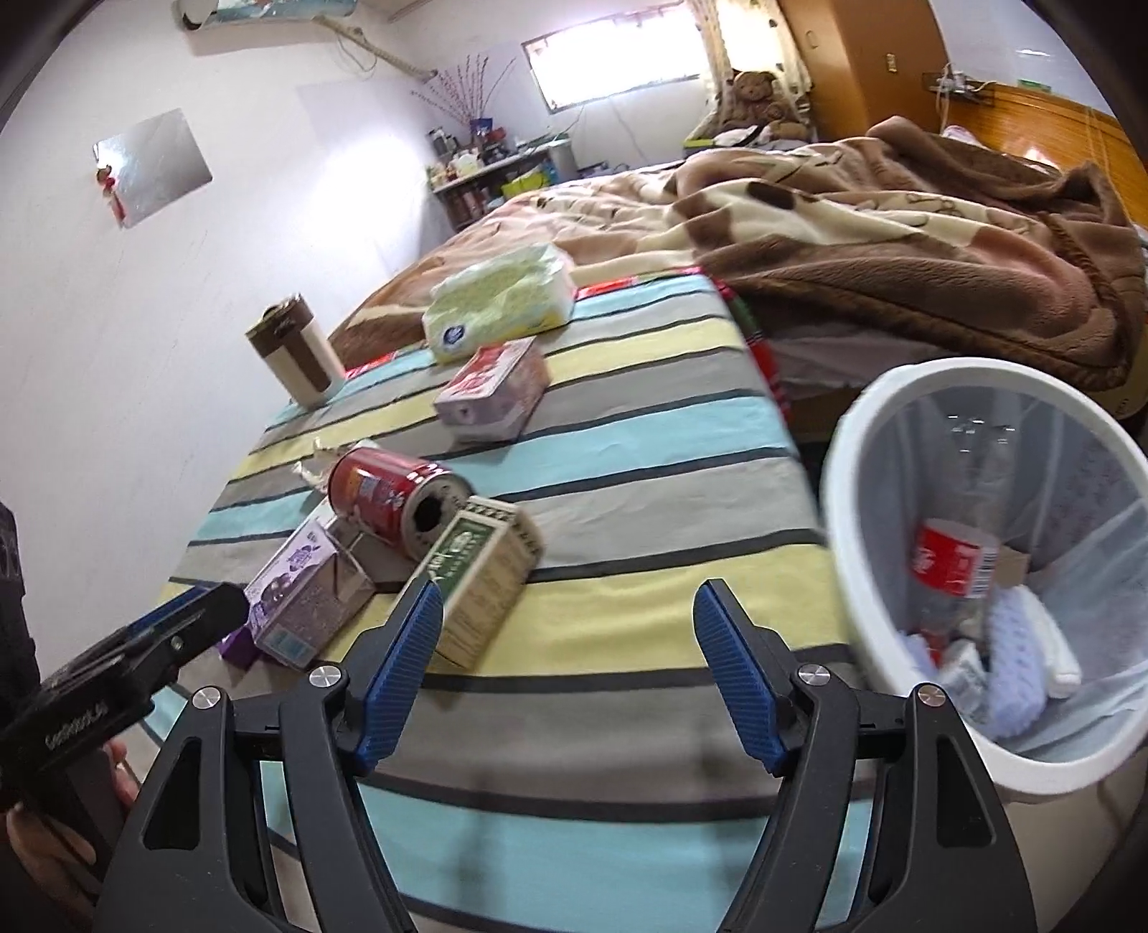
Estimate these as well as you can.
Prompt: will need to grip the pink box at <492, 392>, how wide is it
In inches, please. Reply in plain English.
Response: A grasp on the pink box at <492, 392> requires a jaw opening of about 3.4 in.

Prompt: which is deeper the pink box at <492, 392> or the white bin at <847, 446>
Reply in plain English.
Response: When the pink box at <492, 392> and the white bin at <847, 446> are compared by camera distance, the farther is the pink box.

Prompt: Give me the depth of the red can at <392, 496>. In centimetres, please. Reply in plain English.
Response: Seen from the camera, the red can at <392, 496> lies at a depth of 19.7 cm.

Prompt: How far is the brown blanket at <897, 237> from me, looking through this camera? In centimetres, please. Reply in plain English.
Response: The brown blanket at <897, 237> sits 42.1 cm from the camera.

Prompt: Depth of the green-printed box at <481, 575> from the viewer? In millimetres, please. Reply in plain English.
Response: From the viewpoint of this photo, the green-printed box at <481, 575> is 173 mm away.

